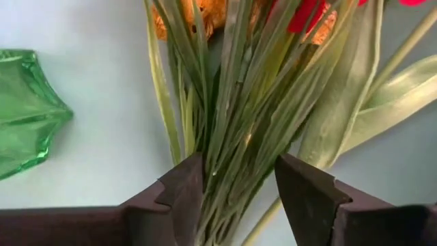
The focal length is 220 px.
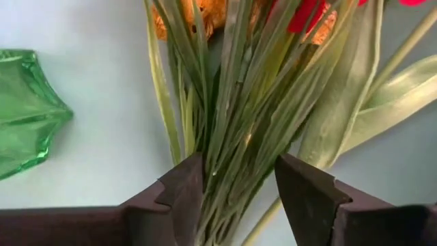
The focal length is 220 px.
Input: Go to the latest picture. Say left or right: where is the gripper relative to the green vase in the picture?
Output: right
